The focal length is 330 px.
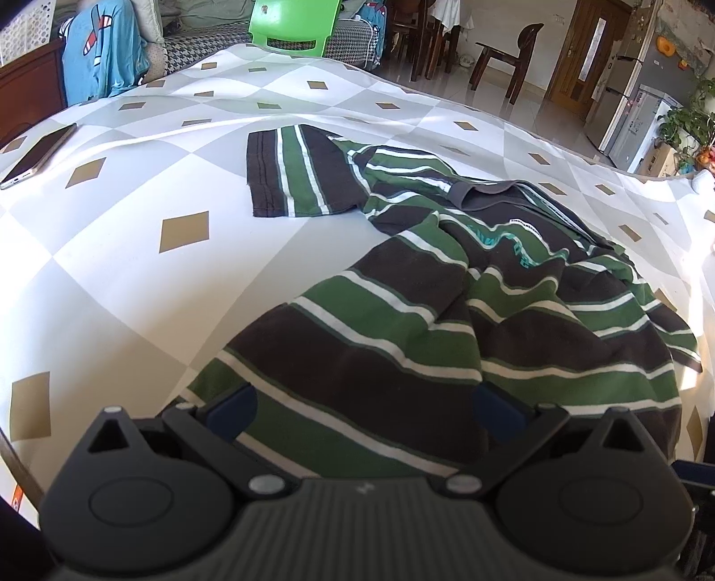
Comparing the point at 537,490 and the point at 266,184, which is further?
the point at 266,184

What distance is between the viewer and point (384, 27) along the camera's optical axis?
147.0cm

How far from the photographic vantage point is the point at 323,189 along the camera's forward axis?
0.30 meters

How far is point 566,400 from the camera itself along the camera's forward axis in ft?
0.57

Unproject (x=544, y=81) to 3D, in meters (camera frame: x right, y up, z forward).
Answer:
(2.407, 3.039, 3.187)

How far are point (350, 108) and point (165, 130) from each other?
375 mm

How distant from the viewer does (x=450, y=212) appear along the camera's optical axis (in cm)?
28.3

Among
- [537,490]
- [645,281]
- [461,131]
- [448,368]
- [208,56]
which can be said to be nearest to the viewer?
[537,490]

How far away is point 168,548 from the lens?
39 mm

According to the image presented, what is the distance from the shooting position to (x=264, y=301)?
0.691ft

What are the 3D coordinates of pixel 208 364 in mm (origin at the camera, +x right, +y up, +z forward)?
(-88, -32, 173)

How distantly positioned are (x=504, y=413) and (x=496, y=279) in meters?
0.14

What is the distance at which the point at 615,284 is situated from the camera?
242 millimetres

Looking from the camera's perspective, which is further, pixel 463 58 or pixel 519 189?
pixel 463 58

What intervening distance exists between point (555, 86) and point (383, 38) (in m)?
3.23

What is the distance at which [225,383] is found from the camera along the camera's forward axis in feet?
0.55

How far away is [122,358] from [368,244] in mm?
197
